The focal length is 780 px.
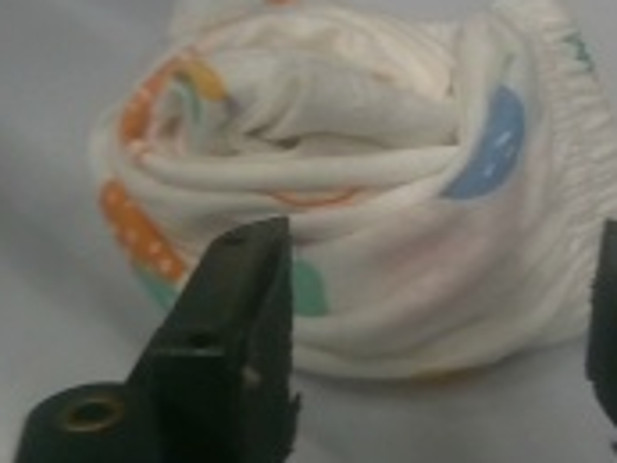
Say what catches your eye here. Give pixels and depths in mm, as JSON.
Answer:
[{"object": "cloth", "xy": [379, 194], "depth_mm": 131}]

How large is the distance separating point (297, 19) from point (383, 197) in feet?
0.13

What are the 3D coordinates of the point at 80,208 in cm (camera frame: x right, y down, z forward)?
(-5.1, -0.5, 18.0)

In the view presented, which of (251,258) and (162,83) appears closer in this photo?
(251,258)

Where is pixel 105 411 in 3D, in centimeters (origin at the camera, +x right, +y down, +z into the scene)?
(-1.8, 1.6, 7.1)

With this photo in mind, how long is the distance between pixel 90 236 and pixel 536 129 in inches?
3.90

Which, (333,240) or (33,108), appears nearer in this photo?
(333,240)

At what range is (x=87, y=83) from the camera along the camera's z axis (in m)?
0.20

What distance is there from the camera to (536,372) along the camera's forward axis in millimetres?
153

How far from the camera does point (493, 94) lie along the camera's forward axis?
0.436ft

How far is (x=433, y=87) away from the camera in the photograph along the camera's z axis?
0.14 m

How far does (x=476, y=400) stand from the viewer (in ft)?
0.49

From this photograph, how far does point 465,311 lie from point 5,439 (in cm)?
8.8

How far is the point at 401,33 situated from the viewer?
5.73 inches

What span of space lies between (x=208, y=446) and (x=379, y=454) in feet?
0.25

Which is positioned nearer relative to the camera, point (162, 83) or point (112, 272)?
point (162, 83)

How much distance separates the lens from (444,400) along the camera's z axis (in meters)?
0.15

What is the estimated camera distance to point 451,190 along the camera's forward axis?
0.418 ft
